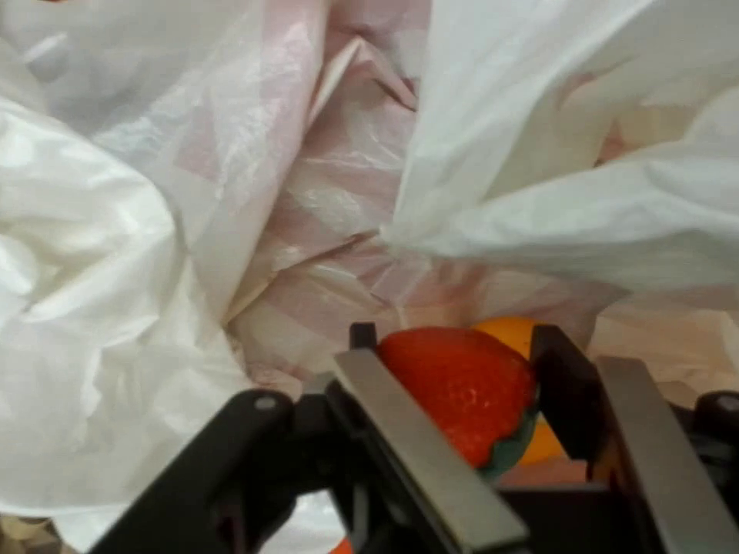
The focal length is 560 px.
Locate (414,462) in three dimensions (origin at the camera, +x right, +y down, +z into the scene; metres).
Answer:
(0.007, 0.029, 0.089)

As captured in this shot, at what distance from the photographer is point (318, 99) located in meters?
0.24

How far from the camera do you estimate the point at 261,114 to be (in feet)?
0.77

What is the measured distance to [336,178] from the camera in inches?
11.08

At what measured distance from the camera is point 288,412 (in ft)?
0.37

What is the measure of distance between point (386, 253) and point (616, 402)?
0.606ft

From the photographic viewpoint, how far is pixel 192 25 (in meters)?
0.23

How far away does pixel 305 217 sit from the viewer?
284mm

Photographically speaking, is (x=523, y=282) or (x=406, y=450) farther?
(x=523, y=282)

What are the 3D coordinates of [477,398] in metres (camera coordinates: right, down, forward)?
(0.026, 0.029, 0.135)

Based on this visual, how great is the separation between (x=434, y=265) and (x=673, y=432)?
20.0 cm

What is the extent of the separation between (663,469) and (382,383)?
0.05m

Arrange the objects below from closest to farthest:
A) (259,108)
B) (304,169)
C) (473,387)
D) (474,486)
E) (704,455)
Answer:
(474,486)
(704,455)
(473,387)
(259,108)
(304,169)

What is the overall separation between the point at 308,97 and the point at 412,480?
0.617 ft

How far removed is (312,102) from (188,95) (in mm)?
52

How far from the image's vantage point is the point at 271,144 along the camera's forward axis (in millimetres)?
234

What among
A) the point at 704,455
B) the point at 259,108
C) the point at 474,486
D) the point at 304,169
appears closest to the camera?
the point at 474,486

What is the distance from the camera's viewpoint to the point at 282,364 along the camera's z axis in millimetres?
305

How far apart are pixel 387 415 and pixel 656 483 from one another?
4.4 cm

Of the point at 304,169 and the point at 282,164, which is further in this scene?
the point at 304,169

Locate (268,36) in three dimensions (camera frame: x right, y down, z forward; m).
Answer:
(-0.042, -0.100, 0.234)

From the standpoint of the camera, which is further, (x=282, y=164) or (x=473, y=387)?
(x=282, y=164)

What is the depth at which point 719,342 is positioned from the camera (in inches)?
11.76
